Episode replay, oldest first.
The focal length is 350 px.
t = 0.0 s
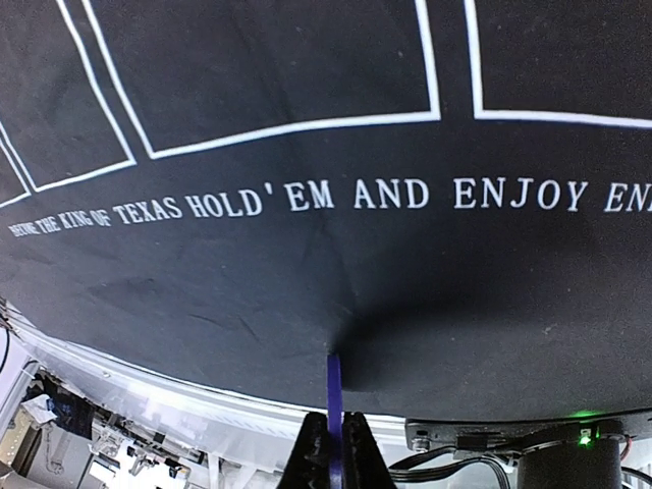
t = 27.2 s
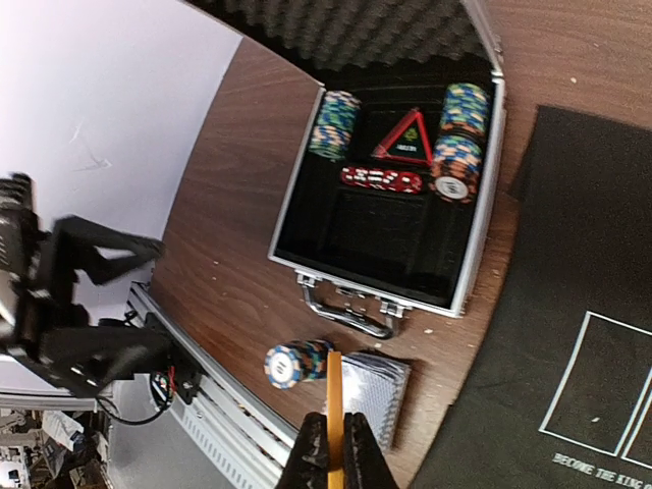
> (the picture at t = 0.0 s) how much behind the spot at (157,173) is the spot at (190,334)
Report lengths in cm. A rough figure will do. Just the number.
6
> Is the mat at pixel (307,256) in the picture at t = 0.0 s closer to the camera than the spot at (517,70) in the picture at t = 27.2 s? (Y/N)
Y
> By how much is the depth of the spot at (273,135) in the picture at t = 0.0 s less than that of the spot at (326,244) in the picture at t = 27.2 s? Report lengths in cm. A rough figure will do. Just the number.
28
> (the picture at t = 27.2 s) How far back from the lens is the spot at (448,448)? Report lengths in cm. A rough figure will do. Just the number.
24
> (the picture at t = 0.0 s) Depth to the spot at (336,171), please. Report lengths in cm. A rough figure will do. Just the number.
7
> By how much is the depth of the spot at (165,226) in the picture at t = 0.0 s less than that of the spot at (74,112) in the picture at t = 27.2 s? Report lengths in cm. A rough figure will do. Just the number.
35
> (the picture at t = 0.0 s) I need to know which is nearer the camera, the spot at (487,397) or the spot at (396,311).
spot at (396,311)
